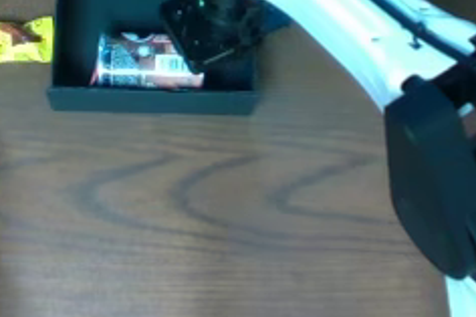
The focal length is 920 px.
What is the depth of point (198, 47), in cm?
77.4
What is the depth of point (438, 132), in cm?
47.2
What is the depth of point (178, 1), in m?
0.79
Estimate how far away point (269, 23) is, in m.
0.79
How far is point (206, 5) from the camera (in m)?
0.75
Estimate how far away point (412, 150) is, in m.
0.48
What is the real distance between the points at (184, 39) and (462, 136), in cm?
33.3
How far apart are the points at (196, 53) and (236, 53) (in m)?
0.04
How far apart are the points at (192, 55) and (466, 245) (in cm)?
32.3
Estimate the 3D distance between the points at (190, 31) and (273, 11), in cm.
7.4
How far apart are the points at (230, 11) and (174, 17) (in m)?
0.07
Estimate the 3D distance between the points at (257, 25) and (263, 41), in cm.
3.0
